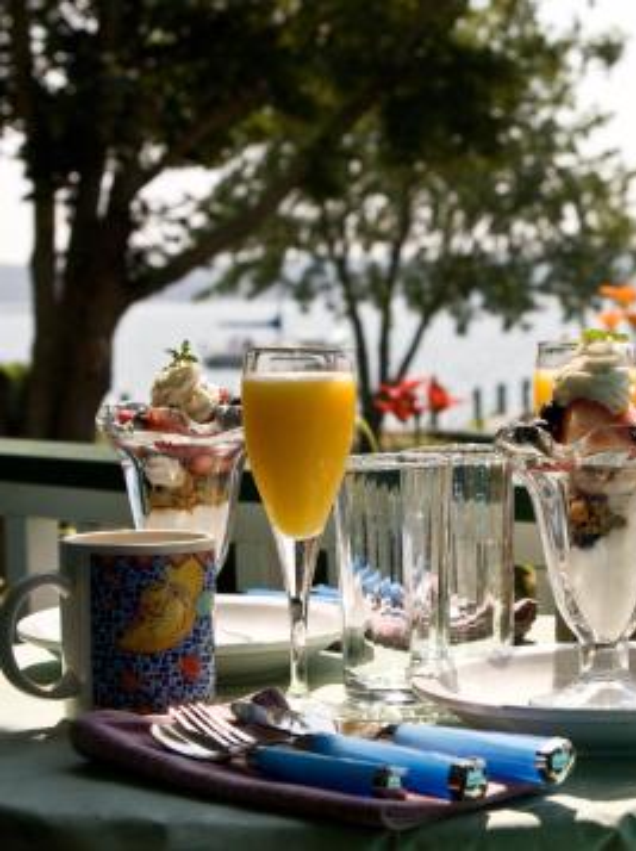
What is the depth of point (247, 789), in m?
1.28
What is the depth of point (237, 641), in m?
1.61
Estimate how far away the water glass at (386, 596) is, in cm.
142.7
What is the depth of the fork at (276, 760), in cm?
129.2
